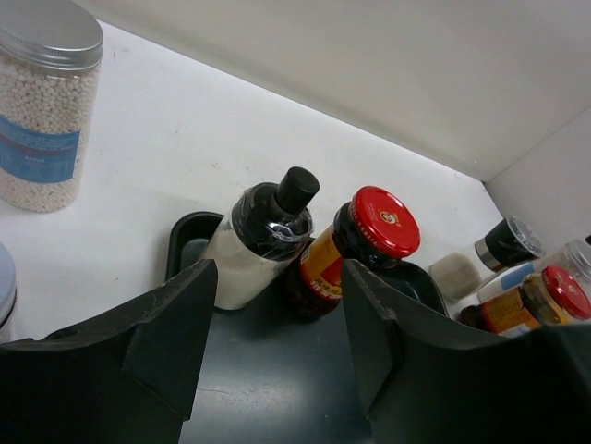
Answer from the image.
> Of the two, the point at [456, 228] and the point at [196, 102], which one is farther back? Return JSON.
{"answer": "point at [456, 228]"}
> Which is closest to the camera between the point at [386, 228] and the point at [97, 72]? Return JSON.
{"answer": "point at [97, 72]"}
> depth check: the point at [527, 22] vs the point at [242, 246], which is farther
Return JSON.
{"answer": "point at [527, 22]"}
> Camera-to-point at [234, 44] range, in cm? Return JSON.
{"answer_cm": 55.0}
